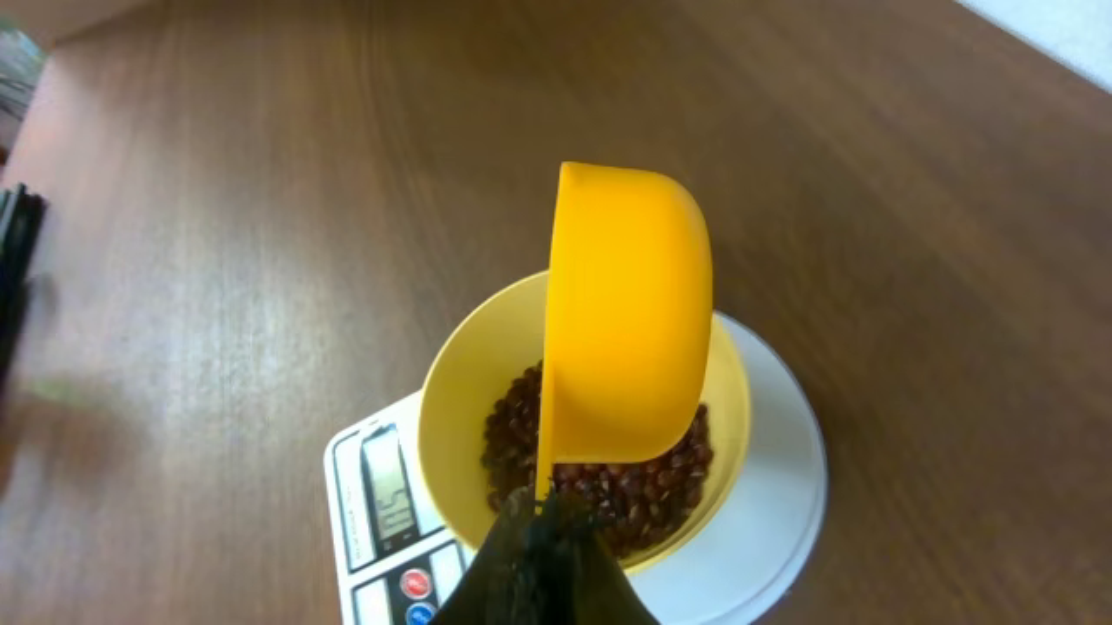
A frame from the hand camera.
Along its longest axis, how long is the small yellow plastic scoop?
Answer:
2.2 inches.
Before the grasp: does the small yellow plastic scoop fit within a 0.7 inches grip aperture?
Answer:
No.
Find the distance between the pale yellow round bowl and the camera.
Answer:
9.5 inches.
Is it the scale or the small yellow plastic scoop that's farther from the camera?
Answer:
The scale.
